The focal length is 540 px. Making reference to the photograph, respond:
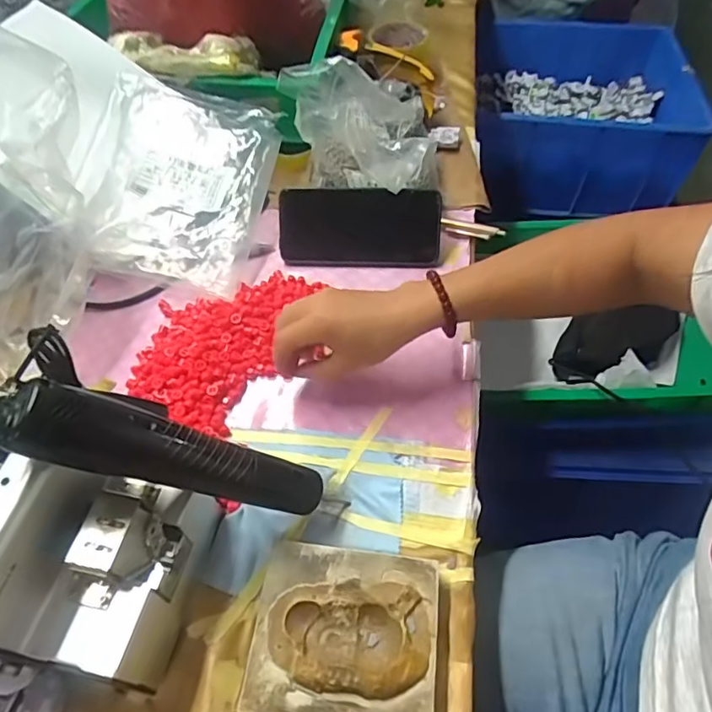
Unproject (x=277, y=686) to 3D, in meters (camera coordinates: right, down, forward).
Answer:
(-0.048, 0.201, 0.331)

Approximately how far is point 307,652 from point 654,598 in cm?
29.4

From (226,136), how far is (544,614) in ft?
1.961

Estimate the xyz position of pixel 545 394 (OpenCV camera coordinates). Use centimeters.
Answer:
(26.9, 5.4, 77.2)

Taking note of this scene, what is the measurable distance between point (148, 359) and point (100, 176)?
0.223 metres

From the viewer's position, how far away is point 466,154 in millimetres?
726

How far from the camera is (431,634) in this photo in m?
0.348

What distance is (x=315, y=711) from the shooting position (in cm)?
32.3

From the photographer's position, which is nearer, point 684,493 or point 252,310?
point 252,310

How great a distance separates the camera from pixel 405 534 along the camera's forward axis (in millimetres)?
407

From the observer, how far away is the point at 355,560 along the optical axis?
1.228 feet

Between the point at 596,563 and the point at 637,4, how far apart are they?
2.386 meters

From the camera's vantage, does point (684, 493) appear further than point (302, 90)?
Yes

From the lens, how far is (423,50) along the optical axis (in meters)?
0.909

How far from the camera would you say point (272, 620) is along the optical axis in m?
0.354

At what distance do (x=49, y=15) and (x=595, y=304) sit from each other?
74.2 centimetres

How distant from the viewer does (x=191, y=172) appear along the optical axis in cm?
61.5

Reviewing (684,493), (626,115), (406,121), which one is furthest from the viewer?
(626,115)

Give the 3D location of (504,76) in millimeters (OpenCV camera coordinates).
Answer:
(451, -851, 1657)

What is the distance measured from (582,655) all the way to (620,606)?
52mm

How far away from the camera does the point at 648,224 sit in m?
0.417

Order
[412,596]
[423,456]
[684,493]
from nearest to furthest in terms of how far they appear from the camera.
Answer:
[412,596] → [423,456] → [684,493]

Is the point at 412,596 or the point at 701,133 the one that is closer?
the point at 412,596
